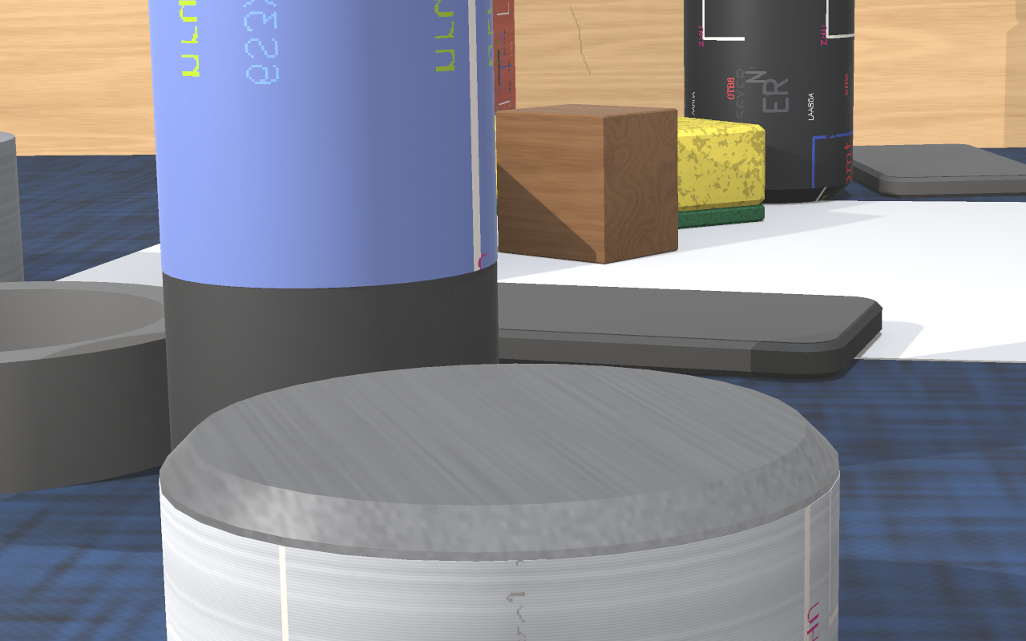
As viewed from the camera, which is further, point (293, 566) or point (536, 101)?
point (536, 101)

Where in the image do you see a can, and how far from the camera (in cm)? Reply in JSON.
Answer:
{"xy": [502, 511], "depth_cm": 21.2}

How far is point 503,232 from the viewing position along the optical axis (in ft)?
2.10

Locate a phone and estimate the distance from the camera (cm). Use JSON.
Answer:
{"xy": [684, 329], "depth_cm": 45.7}

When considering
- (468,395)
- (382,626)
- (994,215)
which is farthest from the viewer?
(994,215)

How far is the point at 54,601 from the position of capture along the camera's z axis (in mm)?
295

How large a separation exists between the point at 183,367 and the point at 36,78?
2.550 feet

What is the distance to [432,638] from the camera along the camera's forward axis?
0.21m

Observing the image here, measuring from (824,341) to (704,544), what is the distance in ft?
0.76

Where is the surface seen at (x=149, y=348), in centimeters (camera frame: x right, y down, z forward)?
(-6.8, 0.5, 37.0)

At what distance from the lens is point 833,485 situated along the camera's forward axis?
237 mm

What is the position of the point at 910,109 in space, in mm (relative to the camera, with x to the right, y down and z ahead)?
(207, -110, 1034)

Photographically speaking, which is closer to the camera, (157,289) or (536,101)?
(157,289)

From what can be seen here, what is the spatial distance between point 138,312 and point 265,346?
0.10m

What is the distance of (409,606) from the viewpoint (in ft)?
0.69

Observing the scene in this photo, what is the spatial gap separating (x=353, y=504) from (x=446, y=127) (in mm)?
129

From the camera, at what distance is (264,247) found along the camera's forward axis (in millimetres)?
328

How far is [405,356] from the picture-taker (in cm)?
33.4

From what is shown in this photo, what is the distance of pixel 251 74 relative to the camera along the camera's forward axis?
32.3 cm
